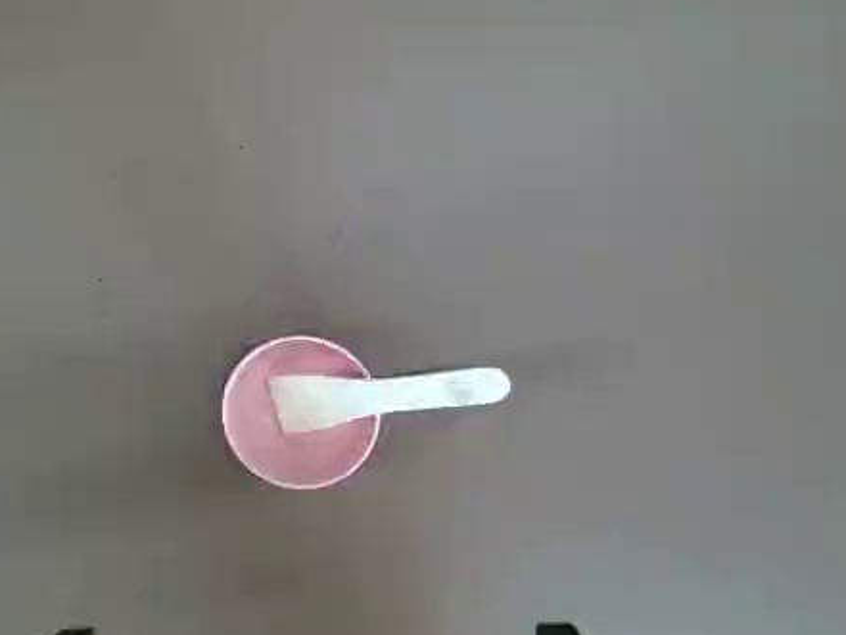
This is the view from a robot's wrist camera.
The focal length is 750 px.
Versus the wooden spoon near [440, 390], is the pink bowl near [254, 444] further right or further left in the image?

left

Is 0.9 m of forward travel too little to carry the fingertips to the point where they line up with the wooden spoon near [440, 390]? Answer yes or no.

No

